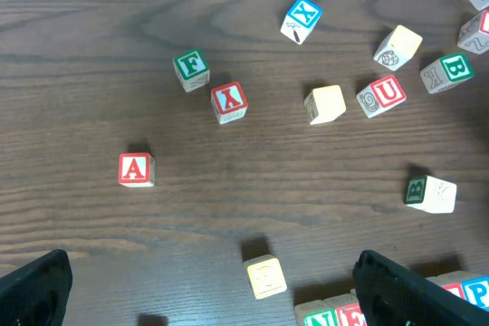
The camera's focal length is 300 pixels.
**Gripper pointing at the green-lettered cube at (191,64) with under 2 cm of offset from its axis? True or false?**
False

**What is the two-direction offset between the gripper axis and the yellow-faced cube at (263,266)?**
Right 5.0 cm, down 13.4 cm

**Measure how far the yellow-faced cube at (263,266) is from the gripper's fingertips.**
19.4 cm

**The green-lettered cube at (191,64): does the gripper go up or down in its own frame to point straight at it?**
Up

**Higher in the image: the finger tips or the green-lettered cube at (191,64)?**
The green-lettered cube at (191,64)

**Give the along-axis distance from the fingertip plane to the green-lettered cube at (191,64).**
25.5 cm

